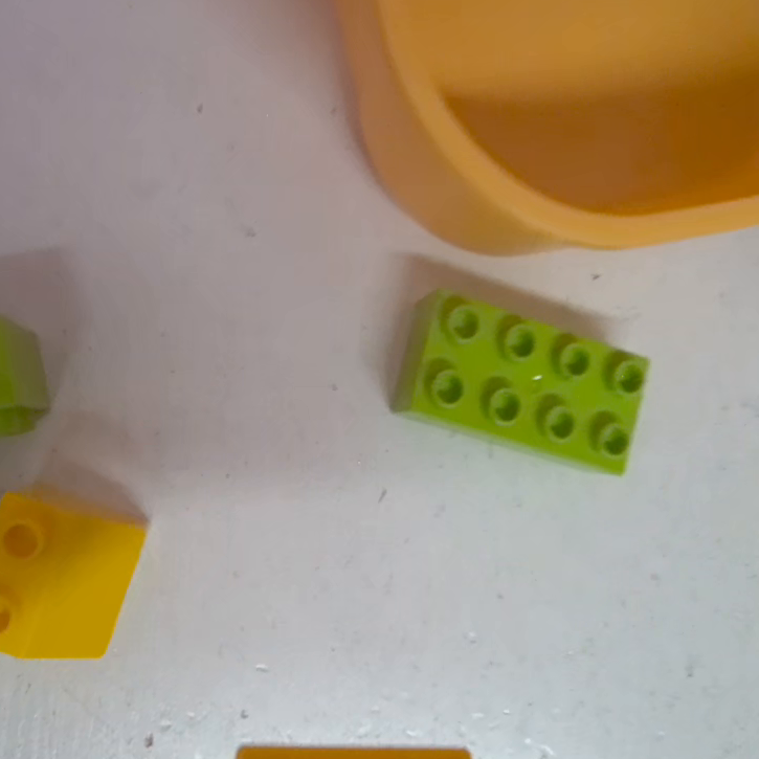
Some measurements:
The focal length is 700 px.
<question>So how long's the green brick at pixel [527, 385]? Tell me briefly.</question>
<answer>I make the green brick at pixel [527, 385] about 66 mm.</answer>
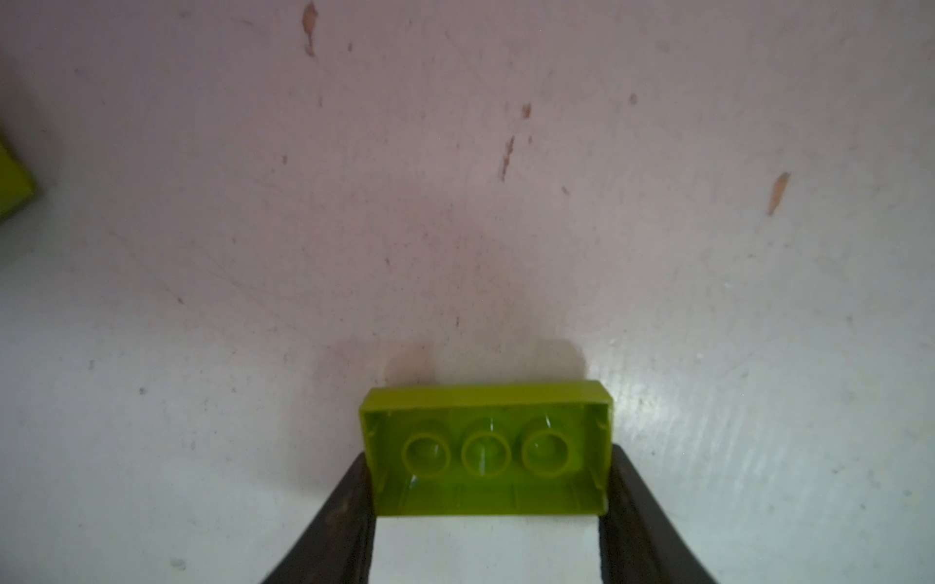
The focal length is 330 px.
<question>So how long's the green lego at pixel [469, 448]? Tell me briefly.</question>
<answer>I make the green lego at pixel [469, 448] about 62 mm.</answer>
